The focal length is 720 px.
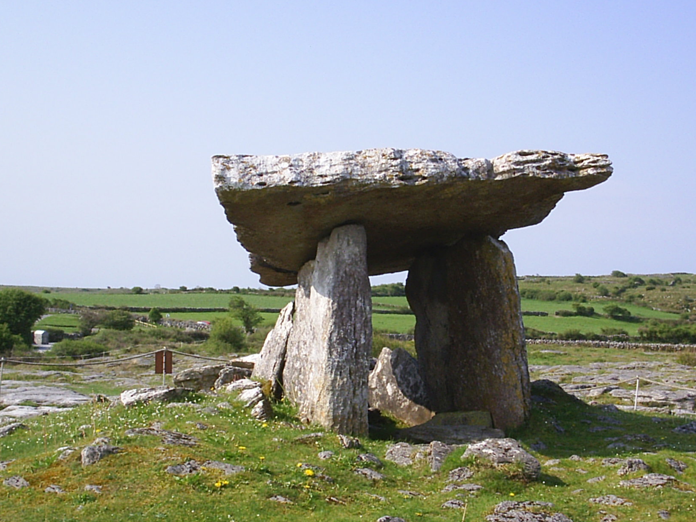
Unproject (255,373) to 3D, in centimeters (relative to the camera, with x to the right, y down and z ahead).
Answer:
(-244, 297, 1897)

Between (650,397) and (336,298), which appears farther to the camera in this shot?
(650,397)

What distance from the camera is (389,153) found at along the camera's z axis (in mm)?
14310

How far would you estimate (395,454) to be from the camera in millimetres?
13605

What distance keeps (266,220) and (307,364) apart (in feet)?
10.9

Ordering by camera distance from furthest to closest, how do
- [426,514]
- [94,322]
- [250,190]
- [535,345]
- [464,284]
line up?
[94,322]
[535,345]
[464,284]
[250,190]
[426,514]

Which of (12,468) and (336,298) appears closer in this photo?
(12,468)

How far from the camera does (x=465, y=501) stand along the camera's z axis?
431 inches

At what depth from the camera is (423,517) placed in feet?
33.2

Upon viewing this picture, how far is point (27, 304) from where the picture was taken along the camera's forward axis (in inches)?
1987

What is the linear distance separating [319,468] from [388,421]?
6.35m

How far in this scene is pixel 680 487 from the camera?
38.7ft

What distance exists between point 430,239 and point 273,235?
439 cm

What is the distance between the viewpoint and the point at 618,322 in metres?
66.9

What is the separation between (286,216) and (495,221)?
531 centimetres

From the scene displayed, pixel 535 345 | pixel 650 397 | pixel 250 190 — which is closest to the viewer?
pixel 250 190

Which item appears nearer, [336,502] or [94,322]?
[336,502]

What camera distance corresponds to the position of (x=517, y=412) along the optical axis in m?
17.1

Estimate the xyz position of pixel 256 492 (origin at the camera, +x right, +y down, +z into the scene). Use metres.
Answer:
(-1.36, 3.47, 10.60)

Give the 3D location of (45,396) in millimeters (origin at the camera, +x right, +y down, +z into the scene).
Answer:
(-11052, 4952, 26326)

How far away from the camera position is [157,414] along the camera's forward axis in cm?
1450

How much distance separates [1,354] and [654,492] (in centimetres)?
3933

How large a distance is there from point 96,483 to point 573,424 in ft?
38.1
